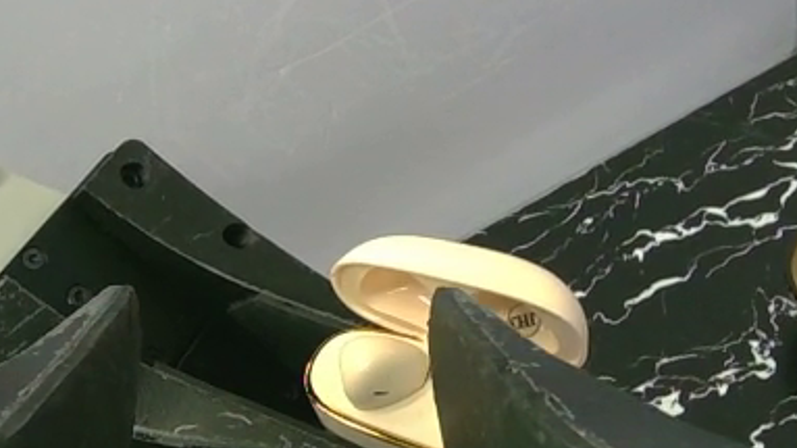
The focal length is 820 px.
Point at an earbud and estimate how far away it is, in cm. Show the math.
Pixel: (383, 369)
Endpoints: (383, 336), (383, 407)
Size in pixels = 407 - 336 = 71 px
Real size ~ 1.4 cm
Distance from the camera = focal length * real size / size in pixels = 820 * 1.4 / 71 = 16.2 cm
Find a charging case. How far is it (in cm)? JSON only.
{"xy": [388, 280], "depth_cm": 16.8}
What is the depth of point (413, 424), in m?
0.16
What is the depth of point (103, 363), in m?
0.12
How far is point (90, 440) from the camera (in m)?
0.11
